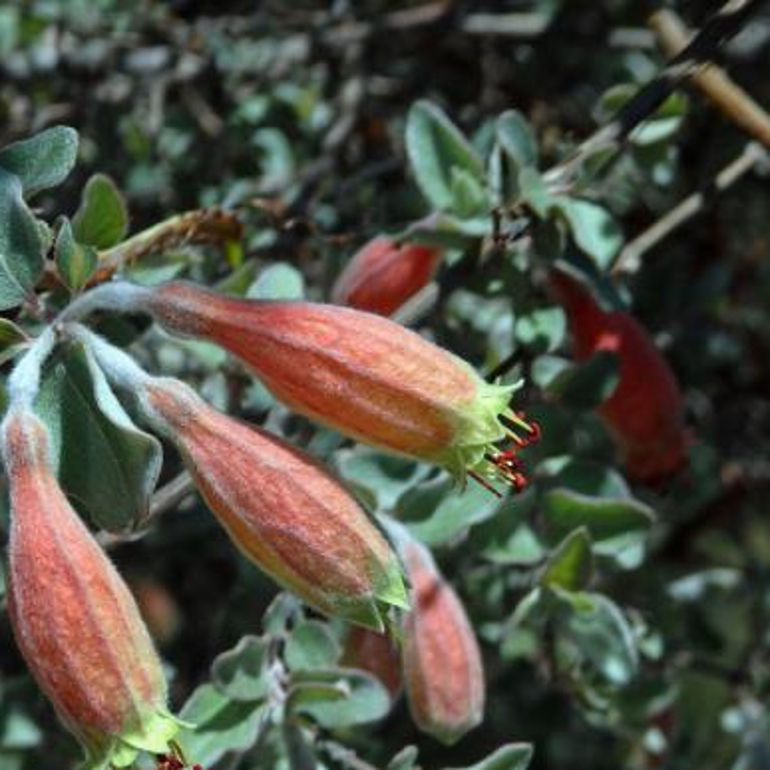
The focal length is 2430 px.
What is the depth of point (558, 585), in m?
0.228
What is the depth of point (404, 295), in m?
0.230
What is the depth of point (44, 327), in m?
0.199
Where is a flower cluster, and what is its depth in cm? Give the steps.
Location: (257, 506)
Endpoints: (22, 653), (468, 367)
Apparent size = √((468 - 22)² + (653 - 367)²) = 530 px
True size ≈ 4.1 cm
Depth = focal length · true size / apparent size = 2430 · 4.1 / 530 = 18.8 cm
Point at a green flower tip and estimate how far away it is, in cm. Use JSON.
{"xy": [488, 436], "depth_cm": 18.9}
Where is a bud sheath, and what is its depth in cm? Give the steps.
Location: (343, 371)
Endpoints: (100, 287), (526, 442)
Apparent size = √((526 - 100)² + (442 - 287)²) = 453 px
True size ≈ 3.5 cm
Depth = focal length · true size / apparent size = 2430 · 3.5 / 453 = 18.8 cm
